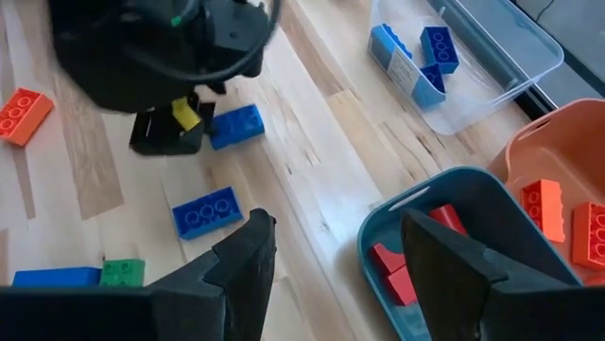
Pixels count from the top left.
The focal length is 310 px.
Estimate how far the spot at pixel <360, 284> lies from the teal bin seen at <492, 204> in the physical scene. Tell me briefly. Just about 147 millimetres.
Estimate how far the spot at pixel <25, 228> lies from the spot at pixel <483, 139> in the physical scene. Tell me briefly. Just about 530 millimetres.
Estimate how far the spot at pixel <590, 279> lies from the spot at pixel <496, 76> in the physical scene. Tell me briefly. Just about 259 millimetres.
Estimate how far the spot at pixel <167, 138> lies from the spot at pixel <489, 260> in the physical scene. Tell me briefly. Just about 239 millimetres.
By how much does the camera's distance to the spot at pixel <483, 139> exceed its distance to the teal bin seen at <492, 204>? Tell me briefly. Roughly 93 millimetres.
